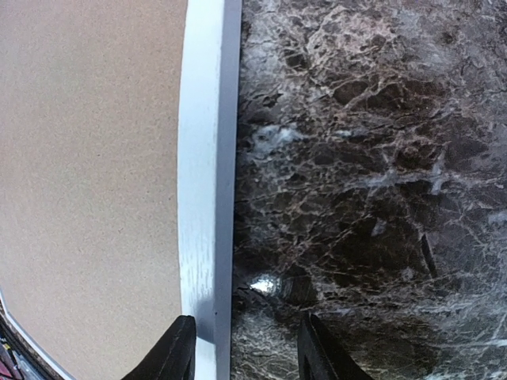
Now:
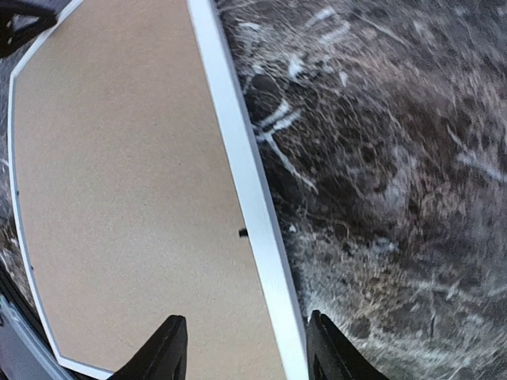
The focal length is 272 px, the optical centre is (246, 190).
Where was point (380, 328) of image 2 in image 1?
[331, 280]
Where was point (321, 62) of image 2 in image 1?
out of view
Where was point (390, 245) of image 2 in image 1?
[283, 130]
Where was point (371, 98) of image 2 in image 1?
out of view
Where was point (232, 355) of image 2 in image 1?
hidden
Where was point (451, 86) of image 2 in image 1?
out of view
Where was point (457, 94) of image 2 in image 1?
out of view
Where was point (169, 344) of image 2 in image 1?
on the gripper
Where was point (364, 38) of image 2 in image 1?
out of view
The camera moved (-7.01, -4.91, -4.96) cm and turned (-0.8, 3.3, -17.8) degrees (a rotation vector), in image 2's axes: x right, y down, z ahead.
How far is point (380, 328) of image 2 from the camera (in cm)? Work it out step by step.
In image 1: (331, 280)
Lens distortion: too large to triangulate
Depth: about 14.1 cm
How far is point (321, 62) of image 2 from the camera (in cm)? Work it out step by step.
In image 1: out of view, so can't triangulate
Depth: about 15.0 cm
